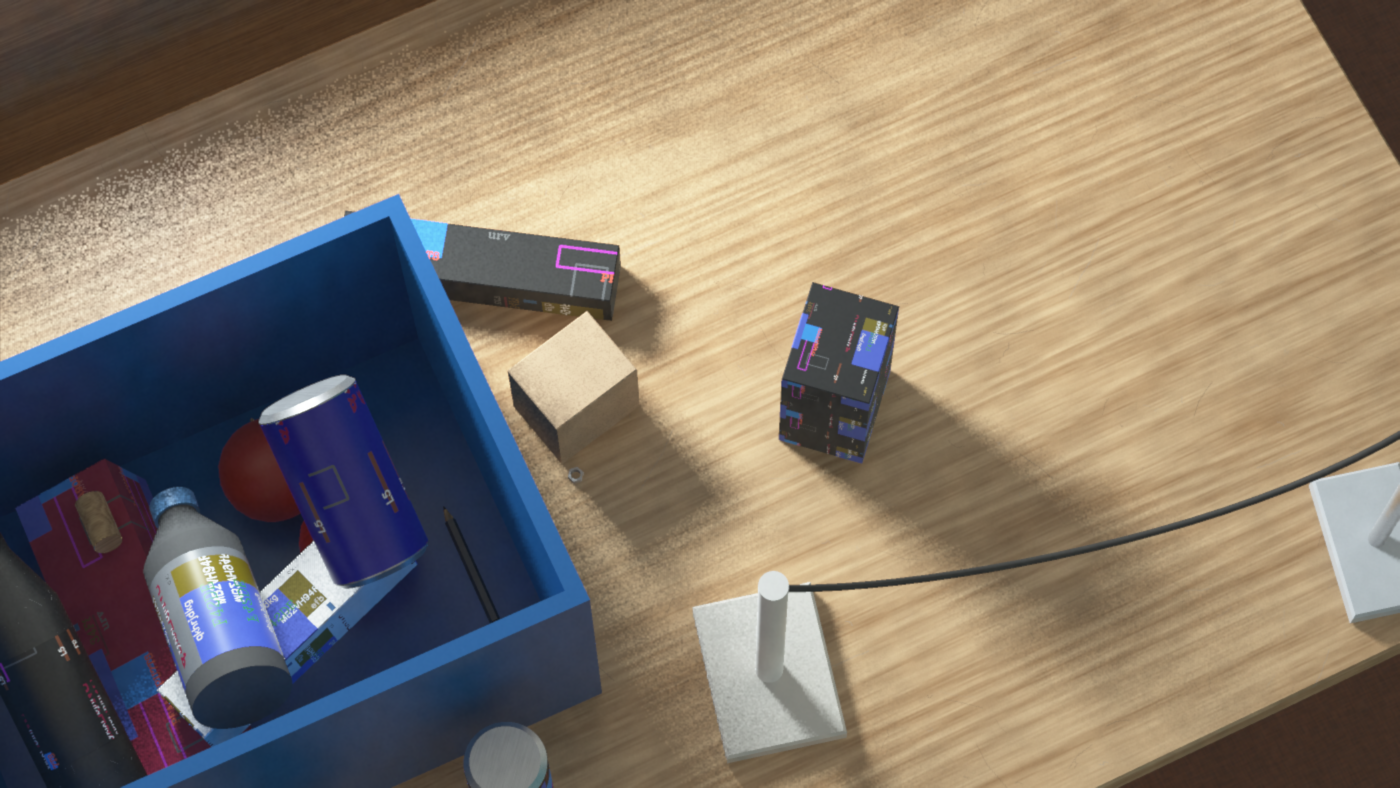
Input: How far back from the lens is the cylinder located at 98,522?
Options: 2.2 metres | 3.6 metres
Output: 2.2 metres
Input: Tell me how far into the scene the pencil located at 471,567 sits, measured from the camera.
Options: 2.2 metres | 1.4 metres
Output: 2.2 metres
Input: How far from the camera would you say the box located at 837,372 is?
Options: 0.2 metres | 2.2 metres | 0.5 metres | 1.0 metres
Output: 2.2 metres
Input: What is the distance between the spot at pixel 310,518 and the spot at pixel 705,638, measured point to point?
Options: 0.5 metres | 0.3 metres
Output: 0.3 metres
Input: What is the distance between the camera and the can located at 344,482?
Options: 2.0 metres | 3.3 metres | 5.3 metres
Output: 2.0 metres
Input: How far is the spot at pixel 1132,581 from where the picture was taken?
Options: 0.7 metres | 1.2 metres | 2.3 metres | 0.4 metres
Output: 2.3 metres
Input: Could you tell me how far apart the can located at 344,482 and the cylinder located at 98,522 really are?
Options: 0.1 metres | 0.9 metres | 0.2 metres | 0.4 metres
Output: 0.2 metres
